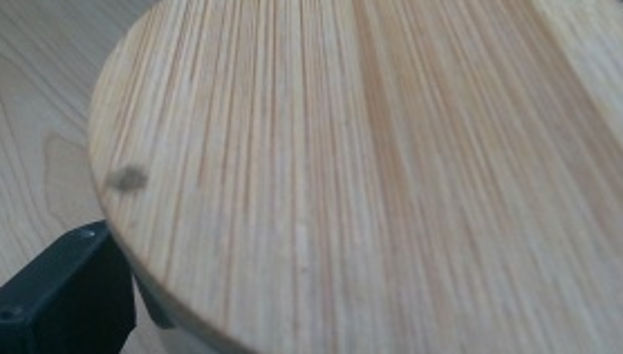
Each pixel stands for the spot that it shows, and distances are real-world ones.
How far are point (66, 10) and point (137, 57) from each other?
0.173 m

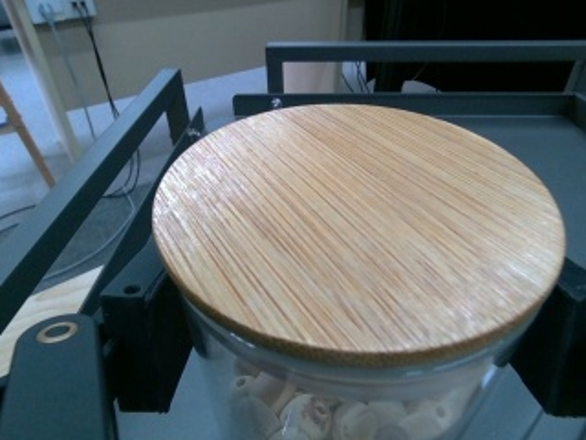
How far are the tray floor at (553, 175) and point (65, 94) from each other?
1.462 m

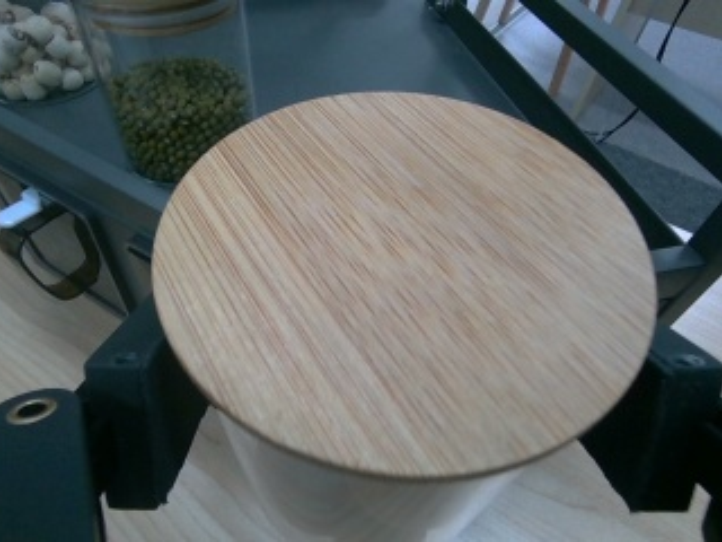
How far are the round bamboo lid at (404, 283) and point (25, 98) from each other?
0.262 m

